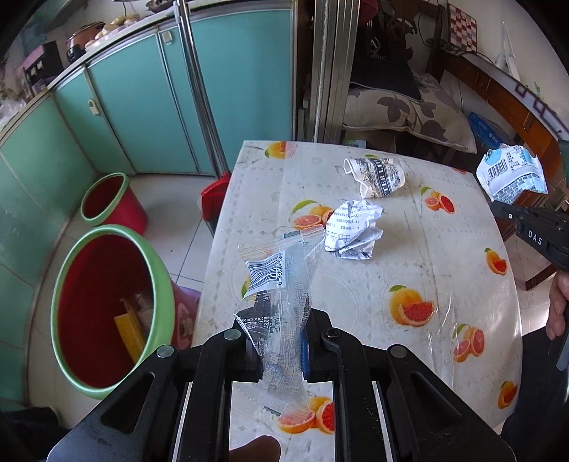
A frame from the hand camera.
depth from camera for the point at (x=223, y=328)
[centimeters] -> Somewhere near 22.4 cm.
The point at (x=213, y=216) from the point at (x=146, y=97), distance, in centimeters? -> Roughly 54.6 cm.
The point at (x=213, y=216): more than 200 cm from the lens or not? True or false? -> False
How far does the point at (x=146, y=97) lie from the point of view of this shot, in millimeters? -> Somewhere near 584 mm.
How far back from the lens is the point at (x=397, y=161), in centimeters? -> The camera is 36.7 cm from the point at (x=397, y=161).
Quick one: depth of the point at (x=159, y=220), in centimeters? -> Around 84.3 cm.
